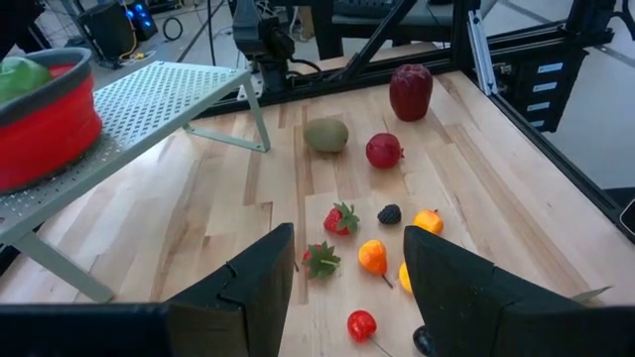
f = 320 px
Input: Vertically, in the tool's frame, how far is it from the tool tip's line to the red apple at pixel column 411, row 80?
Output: 0.034 metres up
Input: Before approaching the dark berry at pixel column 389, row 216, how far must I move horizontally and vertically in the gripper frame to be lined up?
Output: 0.067 metres right, then 0.106 metres down
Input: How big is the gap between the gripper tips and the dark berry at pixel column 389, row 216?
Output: 0.263 metres
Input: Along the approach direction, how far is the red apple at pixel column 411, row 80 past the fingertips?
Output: 0.401 metres
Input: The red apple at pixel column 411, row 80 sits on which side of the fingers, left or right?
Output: right
